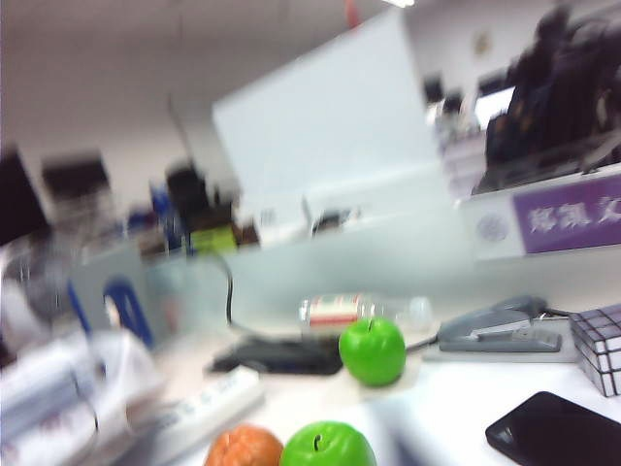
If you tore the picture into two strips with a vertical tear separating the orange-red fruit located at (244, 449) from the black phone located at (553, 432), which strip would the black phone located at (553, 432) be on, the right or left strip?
right
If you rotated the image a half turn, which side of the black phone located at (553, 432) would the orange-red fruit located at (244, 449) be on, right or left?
right
